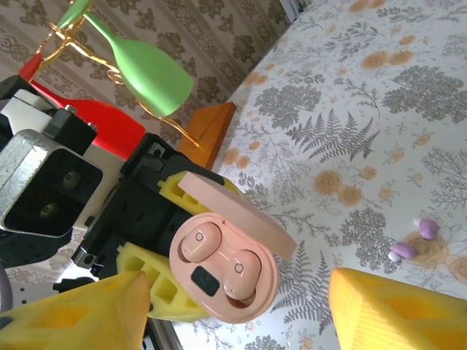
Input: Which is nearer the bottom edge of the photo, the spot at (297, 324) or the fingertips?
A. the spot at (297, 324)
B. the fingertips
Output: A
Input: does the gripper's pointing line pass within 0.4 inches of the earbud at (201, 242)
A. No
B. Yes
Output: A
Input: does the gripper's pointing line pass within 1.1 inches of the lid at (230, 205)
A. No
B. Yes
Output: B
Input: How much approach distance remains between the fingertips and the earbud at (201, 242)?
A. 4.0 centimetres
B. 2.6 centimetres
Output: A
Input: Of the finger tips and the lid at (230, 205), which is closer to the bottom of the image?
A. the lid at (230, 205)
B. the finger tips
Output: B
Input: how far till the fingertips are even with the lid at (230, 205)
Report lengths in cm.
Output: 2.2 centimetres
